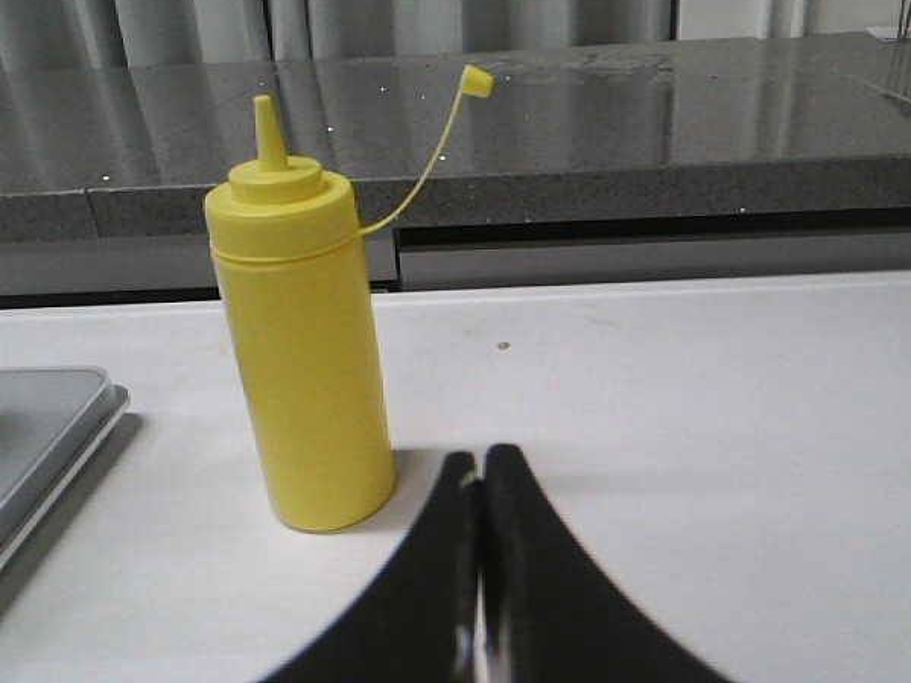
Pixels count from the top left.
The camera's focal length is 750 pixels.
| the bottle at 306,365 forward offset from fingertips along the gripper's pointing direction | 19.2 centimeters |
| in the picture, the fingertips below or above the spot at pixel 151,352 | Below |
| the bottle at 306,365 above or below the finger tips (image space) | Above |
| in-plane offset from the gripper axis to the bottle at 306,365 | Left 8.0 centimeters, then down 6.8 centimeters |
